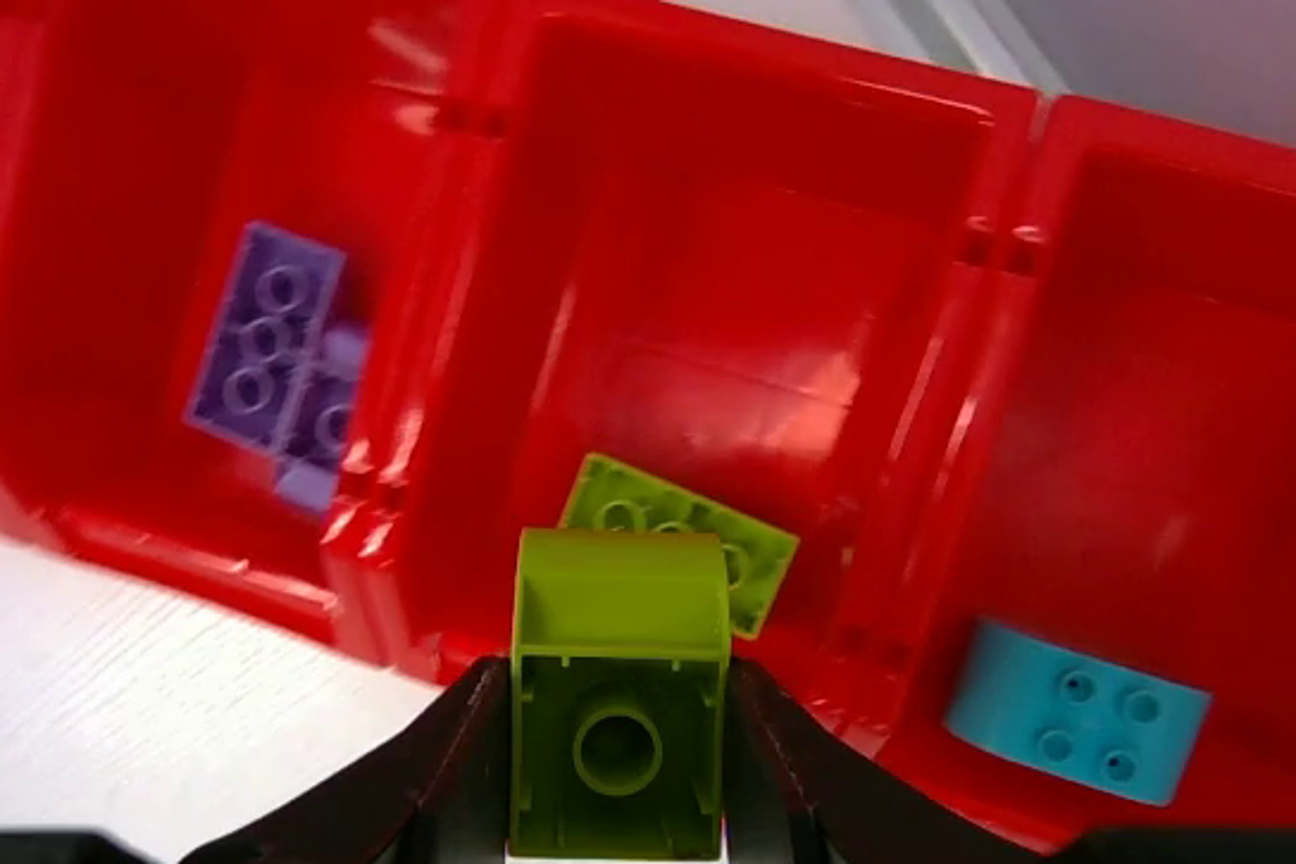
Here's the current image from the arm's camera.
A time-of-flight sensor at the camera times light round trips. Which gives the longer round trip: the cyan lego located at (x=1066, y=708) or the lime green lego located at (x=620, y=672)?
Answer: The cyan lego
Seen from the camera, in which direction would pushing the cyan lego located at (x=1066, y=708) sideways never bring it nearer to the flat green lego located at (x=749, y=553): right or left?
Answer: Right
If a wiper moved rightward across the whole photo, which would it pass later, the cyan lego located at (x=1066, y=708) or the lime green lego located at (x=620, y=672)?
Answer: The cyan lego
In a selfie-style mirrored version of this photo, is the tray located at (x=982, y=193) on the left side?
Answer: Yes
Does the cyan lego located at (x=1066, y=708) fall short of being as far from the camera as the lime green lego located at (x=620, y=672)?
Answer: No
